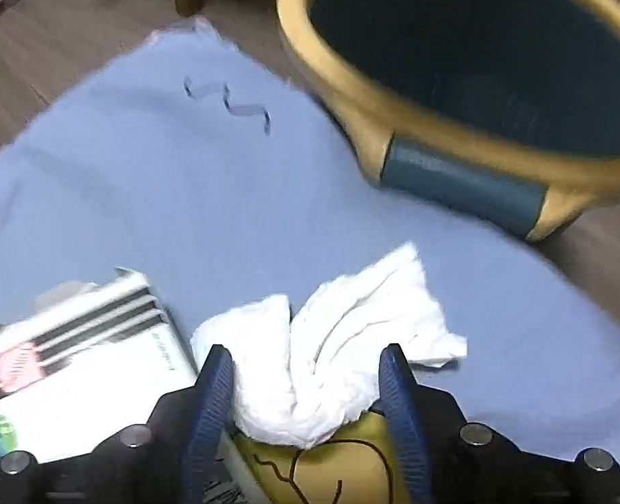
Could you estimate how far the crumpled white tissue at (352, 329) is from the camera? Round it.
Maybe 13 centimetres.

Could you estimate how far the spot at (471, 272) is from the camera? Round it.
Maybe 15 centimetres.

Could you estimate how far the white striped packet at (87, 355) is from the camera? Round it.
Maybe 12 centimetres.

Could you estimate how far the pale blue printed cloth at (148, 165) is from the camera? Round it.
Maybe 19 centimetres.

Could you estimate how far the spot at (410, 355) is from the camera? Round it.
Maybe 13 centimetres.

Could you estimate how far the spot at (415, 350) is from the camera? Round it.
Maybe 13 centimetres.

